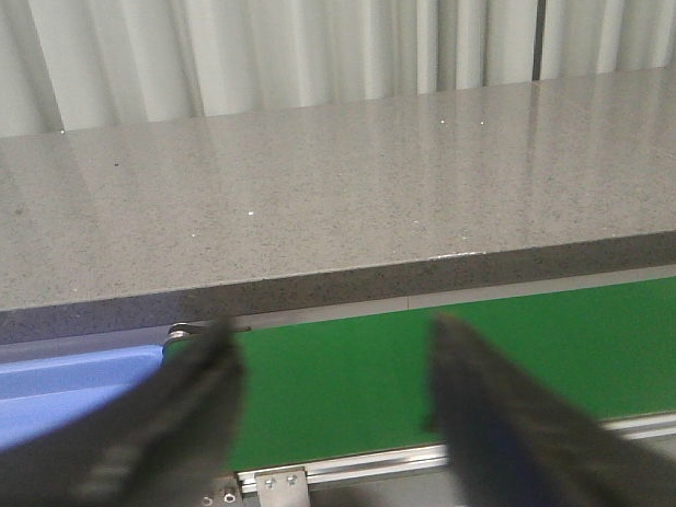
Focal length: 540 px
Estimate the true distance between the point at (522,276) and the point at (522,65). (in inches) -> 27.7 in
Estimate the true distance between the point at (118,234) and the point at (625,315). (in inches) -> 21.1 in
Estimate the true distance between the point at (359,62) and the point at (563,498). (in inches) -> 42.3 in
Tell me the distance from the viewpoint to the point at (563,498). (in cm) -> 6.5 cm
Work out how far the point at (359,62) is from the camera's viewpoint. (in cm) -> 105.8 cm
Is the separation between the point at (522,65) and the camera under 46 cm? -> No
